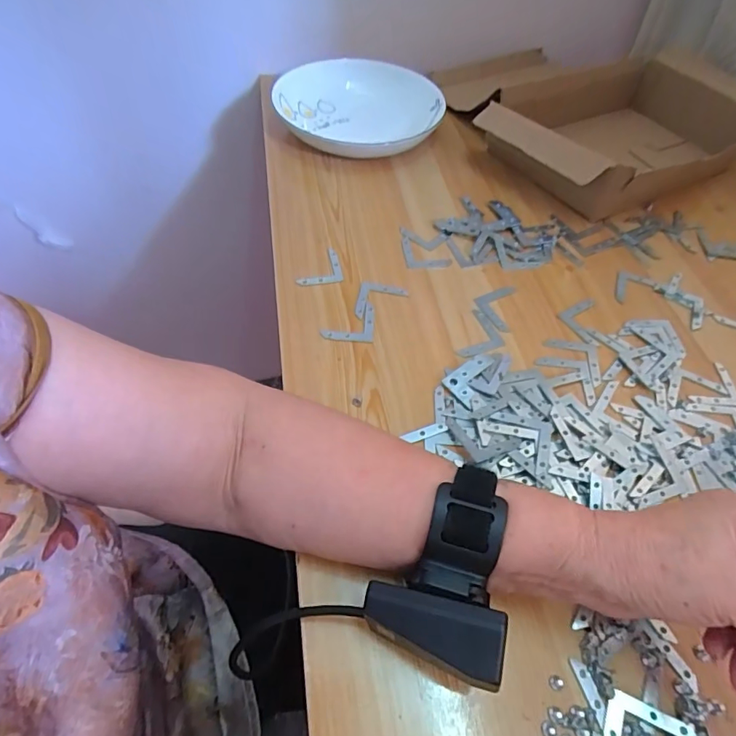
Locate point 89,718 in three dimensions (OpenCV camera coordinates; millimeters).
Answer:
(-108, 135, 181)

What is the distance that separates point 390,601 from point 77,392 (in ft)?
0.57

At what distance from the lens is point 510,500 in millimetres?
236

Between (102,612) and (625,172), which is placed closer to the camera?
(102,612)

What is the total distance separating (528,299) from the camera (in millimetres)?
424

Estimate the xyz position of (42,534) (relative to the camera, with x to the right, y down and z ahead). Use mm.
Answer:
(-120, 62, 173)

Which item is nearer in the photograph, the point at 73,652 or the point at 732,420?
the point at 73,652

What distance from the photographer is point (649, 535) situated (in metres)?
0.21

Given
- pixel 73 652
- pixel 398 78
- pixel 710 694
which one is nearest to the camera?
pixel 73 652

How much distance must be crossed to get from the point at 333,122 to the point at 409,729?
0.71m

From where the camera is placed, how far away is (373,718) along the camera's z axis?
23.7 cm

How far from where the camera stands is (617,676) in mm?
252

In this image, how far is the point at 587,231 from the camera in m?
0.50

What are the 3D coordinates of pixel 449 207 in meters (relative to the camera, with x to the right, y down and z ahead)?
(0.088, -0.171, 0.503)

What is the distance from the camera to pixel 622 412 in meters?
0.36

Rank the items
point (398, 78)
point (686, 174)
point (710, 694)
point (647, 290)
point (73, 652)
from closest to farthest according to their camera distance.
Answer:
point (73, 652) → point (710, 694) → point (647, 290) → point (686, 174) → point (398, 78)

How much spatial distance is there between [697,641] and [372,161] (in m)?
0.51

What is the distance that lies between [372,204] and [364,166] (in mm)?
78

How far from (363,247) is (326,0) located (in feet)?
1.12

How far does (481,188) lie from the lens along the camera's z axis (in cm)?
56.8

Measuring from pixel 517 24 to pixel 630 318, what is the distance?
0.52 meters

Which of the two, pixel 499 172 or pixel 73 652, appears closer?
pixel 73 652

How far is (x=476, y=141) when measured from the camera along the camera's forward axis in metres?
0.59
